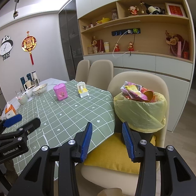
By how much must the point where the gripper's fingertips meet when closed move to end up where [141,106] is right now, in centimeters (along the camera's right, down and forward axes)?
(15.2, -0.7, 19.8)

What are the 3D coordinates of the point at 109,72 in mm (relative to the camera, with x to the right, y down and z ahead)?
(129, -310, 1081)

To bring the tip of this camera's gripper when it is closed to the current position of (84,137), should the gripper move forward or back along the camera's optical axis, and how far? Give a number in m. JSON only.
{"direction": "back", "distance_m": 0.037}

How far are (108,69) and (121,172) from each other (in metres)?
1.035

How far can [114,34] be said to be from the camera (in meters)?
1.246

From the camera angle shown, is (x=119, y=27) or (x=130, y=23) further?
(x=119, y=27)

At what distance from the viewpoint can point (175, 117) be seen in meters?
0.848

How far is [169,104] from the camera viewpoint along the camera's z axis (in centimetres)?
85.8

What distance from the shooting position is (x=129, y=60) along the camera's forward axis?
1.022 metres

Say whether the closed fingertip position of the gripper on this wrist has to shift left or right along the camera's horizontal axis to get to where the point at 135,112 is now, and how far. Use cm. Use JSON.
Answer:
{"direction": "right", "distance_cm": 13.2}

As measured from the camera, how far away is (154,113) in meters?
0.321

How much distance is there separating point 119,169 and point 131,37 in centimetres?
150.3

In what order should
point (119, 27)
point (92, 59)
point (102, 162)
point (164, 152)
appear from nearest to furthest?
point (164, 152), point (102, 162), point (119, 27), point (92, 59)

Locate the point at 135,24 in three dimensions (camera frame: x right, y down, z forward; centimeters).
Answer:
(49.2, -105.1, 92.2)

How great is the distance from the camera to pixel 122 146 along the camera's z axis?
44.7 centimetres

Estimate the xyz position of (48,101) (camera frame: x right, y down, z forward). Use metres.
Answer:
(-0.367, 0.022, 0.620)

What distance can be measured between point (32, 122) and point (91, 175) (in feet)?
1.716

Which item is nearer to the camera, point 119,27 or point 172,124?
point 172,124

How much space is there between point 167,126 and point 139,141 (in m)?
1.343

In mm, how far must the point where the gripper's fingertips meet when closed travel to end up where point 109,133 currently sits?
234

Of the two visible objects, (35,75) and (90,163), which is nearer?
(90,163)

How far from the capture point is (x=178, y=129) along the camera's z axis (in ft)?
3.032

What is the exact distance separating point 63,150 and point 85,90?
0.529m

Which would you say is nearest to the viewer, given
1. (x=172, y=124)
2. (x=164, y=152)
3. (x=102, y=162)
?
(x=164, y=152)

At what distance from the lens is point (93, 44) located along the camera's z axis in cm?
157.7

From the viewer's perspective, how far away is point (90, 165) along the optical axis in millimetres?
461

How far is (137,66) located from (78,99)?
31.76 inches
